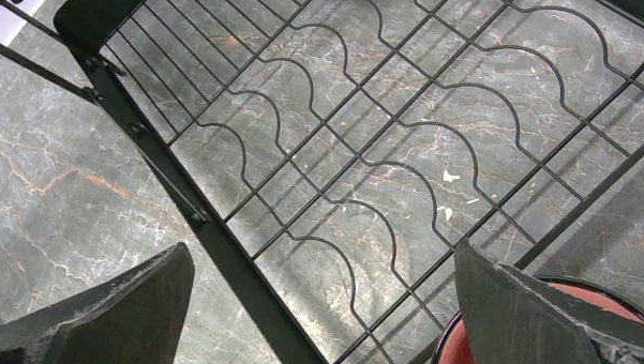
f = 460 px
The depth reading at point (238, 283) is 27.3 centimetres.
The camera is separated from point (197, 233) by 28.5 centimetres.
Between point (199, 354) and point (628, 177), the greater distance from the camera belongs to point (199, 354).
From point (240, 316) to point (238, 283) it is 7.2 centimetres.
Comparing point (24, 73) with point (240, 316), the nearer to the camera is point (240, 316).
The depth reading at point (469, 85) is 31.9 centimetres.
